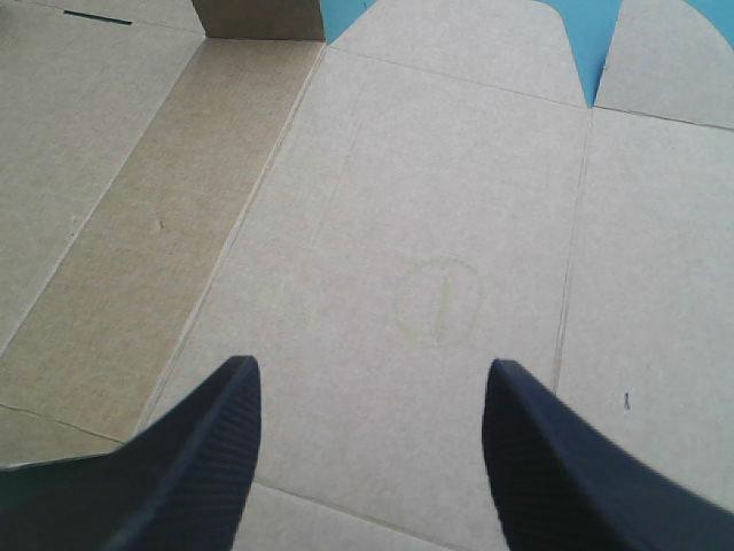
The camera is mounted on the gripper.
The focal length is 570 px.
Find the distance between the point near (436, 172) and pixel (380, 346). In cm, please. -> 11.9 centimetres
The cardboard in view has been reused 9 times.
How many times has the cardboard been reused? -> The cardboard has been reused 9 times.
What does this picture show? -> It shows a creased piece of plain cardboard seen between two dark gripper fingers, with some blue at the top.
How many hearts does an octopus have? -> An octopus has three hearts.
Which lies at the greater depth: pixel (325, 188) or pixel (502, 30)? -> pixel (502, 30)
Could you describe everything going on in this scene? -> A flattened or unfolded sheet of brown cardboard with several fold lines fills most of the view, with a bright blue surface showing behind its top edge. Two dark, blurry gripper fingers reach in from the bottom left and bottom right. Nothing is held between them.
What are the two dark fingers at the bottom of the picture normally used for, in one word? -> Gripping
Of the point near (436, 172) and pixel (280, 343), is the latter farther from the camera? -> no
